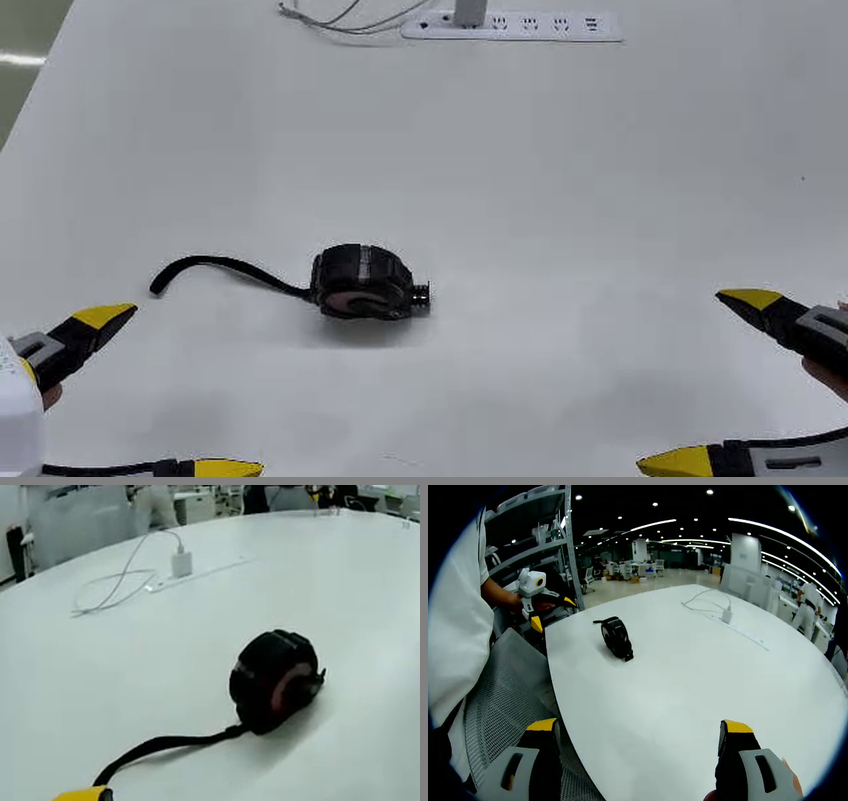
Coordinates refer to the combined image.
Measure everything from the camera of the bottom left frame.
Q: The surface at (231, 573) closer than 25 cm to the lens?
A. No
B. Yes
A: A.
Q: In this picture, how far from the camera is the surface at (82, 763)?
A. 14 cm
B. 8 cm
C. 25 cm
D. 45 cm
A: C.
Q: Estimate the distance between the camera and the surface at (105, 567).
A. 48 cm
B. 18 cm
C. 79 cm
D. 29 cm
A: C.
